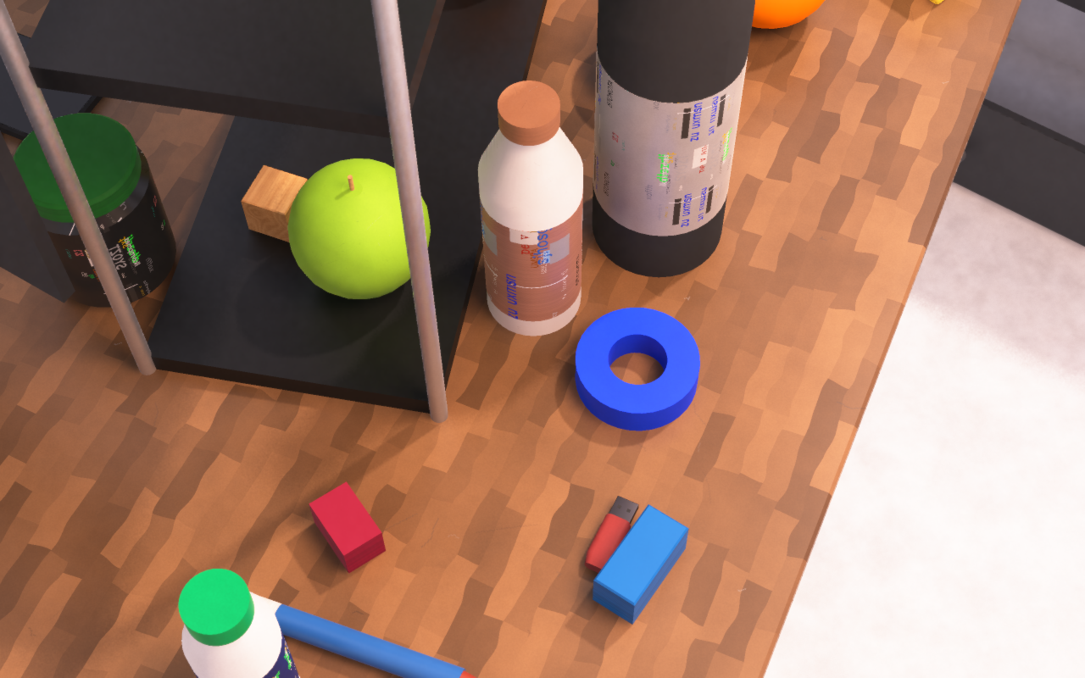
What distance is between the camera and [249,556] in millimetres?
800

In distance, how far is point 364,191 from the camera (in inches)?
32.30

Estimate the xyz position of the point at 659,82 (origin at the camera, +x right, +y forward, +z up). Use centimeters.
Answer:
(5.7, 75.3, 12.4)

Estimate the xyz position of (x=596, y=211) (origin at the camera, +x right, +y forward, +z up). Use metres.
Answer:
(0.030, 0.882, 0.072)

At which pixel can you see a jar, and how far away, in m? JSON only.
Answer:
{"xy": [112, 204], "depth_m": 0.815}

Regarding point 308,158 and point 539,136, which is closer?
point 539,136

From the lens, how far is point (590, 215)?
0.92 m

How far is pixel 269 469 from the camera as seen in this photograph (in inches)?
32.56

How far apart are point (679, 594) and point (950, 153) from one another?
0.33 m

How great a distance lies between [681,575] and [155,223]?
343 mm

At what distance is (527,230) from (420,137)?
0.561 feet

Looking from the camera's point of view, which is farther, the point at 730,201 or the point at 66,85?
the point at 730,201

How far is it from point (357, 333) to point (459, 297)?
0.06 meters

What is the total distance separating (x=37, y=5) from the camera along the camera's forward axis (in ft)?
3.32

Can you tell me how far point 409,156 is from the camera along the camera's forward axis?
0.65m

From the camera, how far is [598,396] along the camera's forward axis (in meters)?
0.83

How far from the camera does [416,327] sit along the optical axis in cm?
85.9

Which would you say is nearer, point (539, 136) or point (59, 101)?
point (539, 136)
